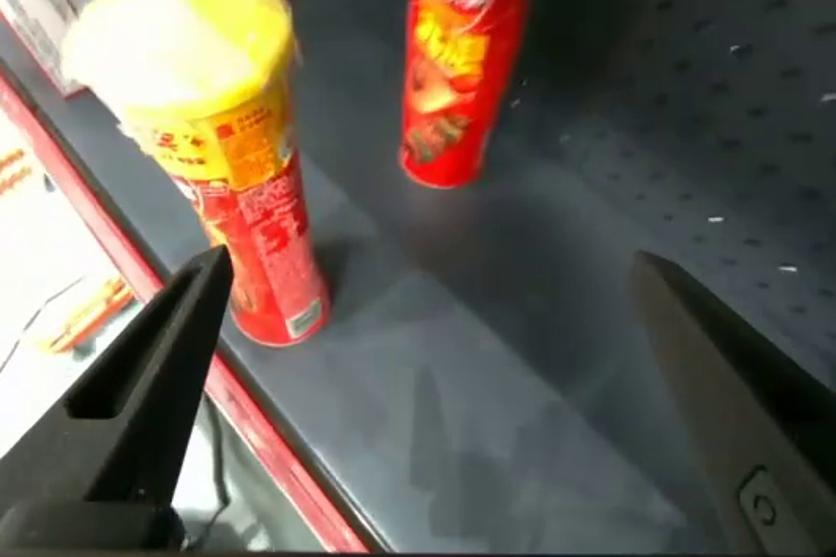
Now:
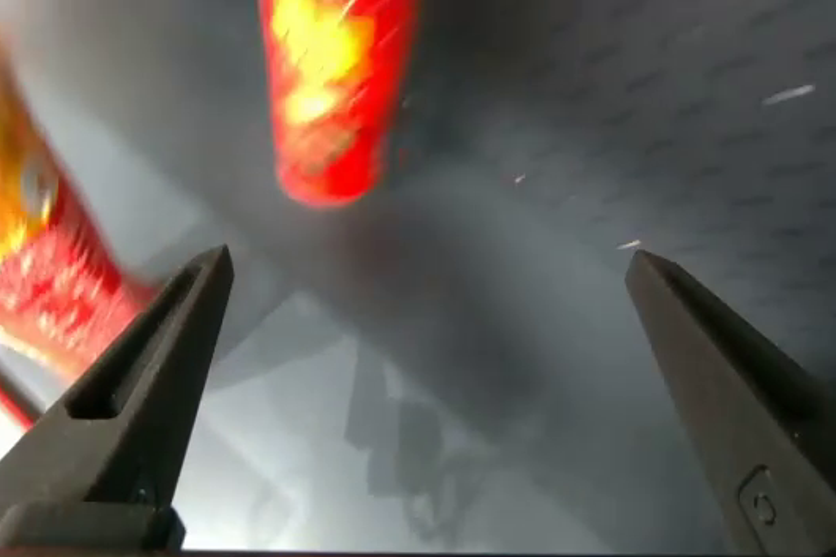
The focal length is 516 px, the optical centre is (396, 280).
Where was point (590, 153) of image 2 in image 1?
[666, 154]
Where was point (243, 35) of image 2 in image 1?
[376, 56]
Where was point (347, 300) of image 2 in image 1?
[448, 264]
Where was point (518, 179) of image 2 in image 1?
[602, 179]
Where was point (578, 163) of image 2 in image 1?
[655, 162]
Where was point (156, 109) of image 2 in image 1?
[306, 111]
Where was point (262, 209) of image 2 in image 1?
[384, 189]
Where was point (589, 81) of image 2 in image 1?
[666, 90]
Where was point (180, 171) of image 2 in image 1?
[322, 157]
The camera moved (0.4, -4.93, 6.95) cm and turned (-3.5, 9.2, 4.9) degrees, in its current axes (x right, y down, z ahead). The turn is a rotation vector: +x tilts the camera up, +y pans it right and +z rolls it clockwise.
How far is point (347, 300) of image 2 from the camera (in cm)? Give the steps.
Match in image 1: (448, 264)
Lens distortion: small
Corrected for the turn = (448, 264) rotated by (3.5, -9.2, -4.9) degrees = (362, 232)
Shift in y = 232 - 300 = -68 px
Pixels from centre = 232 - 280 = -48 px
Depth = (focal length * move down - pixels from centre * move ahead) / shift = (516 * (-4.93) - (-48) * 6.95) / (-68) = (-2543.88 - (-333.6)) / (-68) = -2210.28 / (-68) = 32.5 cm
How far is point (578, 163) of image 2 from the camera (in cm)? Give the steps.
Match in image 1: (655, 162)
Lens distortion: small
Corrected for the turn = (655, 162) rotated by (3.5, -9.2, -4.9) degrees = (550, 119)
Shift in y = 119 - 163 = -44 px
Pixels from centre = 119 - 280 = -161 px
Depth = (focal length * move down - pixels from centre * move ahead) / shift = (516 * (-4.93) - (-161) * 6.95) / (-44) = (-2543.88 - (-1118.95)) / (-44) = -1424.93 / (-44) = 32.4 cm
